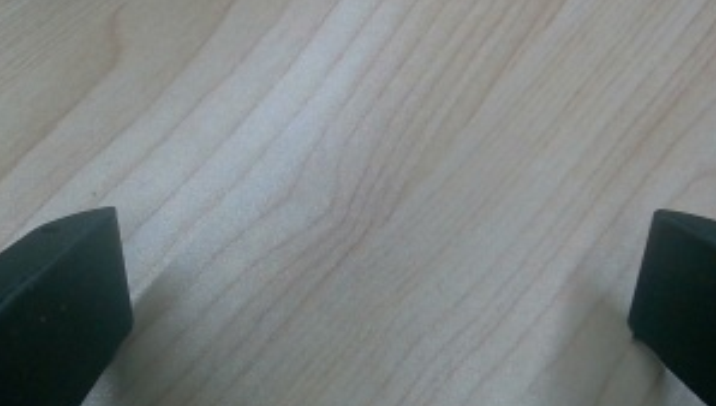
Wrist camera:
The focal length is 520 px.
Taking depth into account, point <546, 135> and point <537, 42> are 34mm apart.
From the lens, point <549, 325> is about 135mm away.
The distance from the camera to point <207, 142> comes out to 148mm.
Judging by eye, point <546, 135> is 158mm from the camera.
The Euclidean distance from point <659, 94> to point <438, 152> measures 74mm.
The depth of point <438, 152> is 153mm.
Weighing point <537, 42> against point <128, 253> for camera distance, the nearer is point <128, 253>.
